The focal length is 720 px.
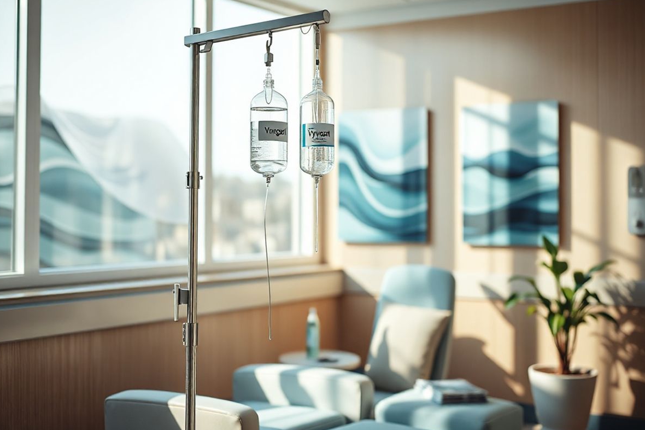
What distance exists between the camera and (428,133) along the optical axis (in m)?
4.64

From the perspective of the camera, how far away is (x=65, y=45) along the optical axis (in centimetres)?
329

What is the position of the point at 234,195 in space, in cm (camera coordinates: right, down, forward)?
(-53, -12, 432)

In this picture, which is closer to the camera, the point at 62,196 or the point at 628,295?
the point at 62,196

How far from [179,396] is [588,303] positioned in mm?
2387

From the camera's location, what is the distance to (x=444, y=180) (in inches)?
181

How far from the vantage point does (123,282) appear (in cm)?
349

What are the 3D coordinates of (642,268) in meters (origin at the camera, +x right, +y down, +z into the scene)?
(1.78, 0.30, 4.00)

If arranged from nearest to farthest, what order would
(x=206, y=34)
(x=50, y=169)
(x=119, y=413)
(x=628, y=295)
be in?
(x=206, y=34), (x=119, y=413), (x=50, y=169), (x=628, y=295)

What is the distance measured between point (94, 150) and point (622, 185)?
2858 millimetres

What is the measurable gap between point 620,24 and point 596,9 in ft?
0.54

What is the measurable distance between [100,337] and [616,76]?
10.2ft

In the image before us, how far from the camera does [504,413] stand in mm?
3113

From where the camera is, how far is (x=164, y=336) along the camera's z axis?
348 centimetres

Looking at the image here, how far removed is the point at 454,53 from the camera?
4.56 meters

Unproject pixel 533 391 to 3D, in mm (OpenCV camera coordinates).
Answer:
(1161, 972, 3953)

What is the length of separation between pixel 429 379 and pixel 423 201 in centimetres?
131

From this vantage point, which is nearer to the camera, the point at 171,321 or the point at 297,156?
the point at 171,321

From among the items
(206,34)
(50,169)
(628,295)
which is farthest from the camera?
(628,295)

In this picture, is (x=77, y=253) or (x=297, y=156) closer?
(x=77, y=253)

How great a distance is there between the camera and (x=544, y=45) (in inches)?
169

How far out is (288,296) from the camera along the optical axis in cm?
434

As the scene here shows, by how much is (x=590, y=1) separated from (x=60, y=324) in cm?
333
